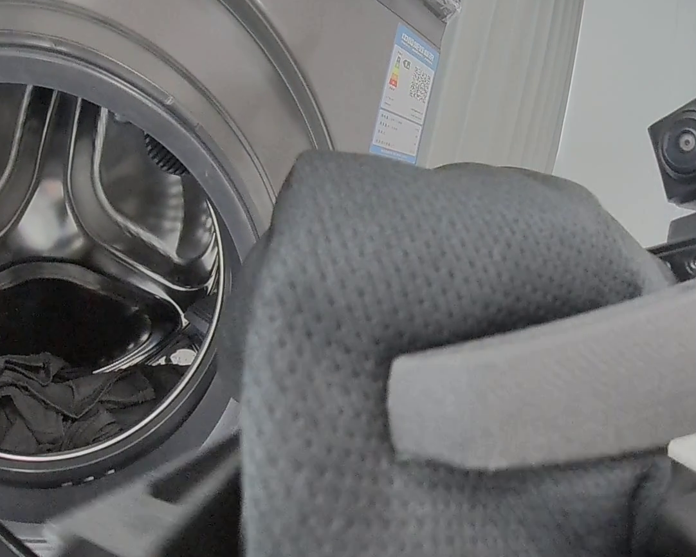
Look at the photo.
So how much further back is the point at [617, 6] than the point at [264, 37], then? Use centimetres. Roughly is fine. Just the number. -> 113
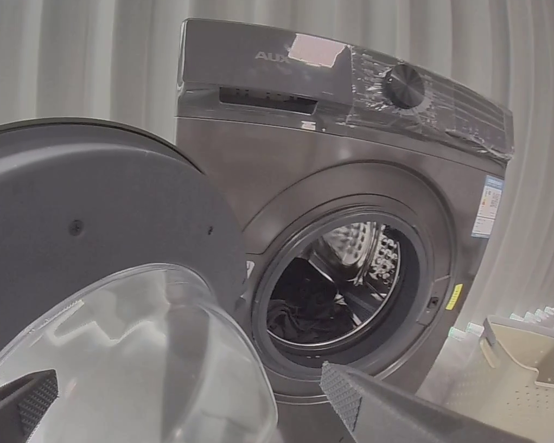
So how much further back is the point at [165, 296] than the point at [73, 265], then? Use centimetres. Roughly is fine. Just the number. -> 7
